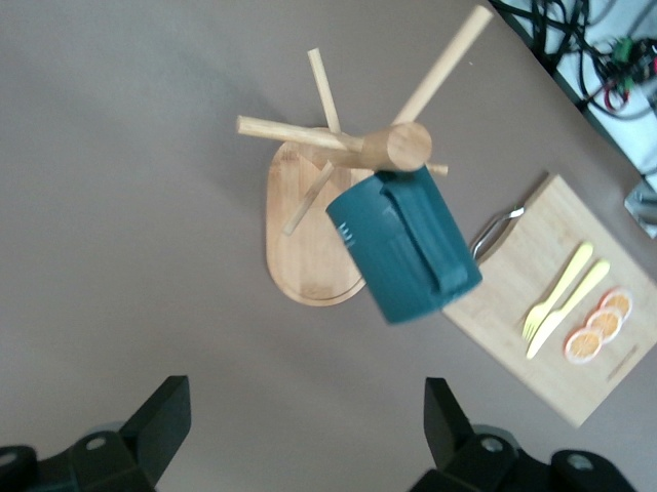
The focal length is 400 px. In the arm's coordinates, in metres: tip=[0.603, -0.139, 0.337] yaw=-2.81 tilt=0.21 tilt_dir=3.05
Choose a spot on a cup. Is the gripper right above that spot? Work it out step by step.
Cup: pixel (407, 246)
Spot straight below the gripper: (271, 257)
Gap right in the image ~ 0.074 m
Gap up in the image ~ 0.049 m
Image right, in the arm's axes = (cos(yaw), sin(yaw)) = (cos(-2.81), sin(-2.81)) = (-0.946, -0.326)
Image up, in the arm's axes = (-sin(yaw), cos(yaw)) = (0.326, -0.946)
Move = gap right * image right + gap up * image up = 0.074 * (-0.946, -0.326) + 0.049 * (0.326, -0.946) = (-0.054, -0.070) m
Target = tip + move = (0.603, -0.139) + (-0.054, -0.070) = (0.549, -0.209) m
Distance to move = sqrt((-0.054)**2 + (-0.070)**2) = 0.088 m
Lined up (within 0.02 m)? 0.088 >= 0.02, so no
